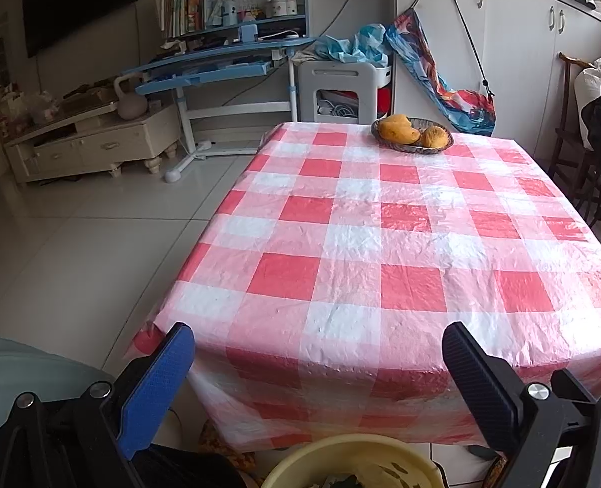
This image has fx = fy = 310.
<question>In three-dimensional space, how far apart are pixel (425, 137) and pixel (164, 119)?</question>
<answer>approximately 1.4 m</answer>
<question>Would you say pixel (268, 108) is behind pixel (342, 316), depth-wise, from the camera's view? Yes or no?</question>
<answer>yes</answer>
<question>I'm checking: pixel (462, 171) further than 0.7 m from the camera? Yes or no?</question>
<answer>no</answer>
<question>what depth is pixel (229, 164) at</question>
<answer>approximately 1.5 m</answer>
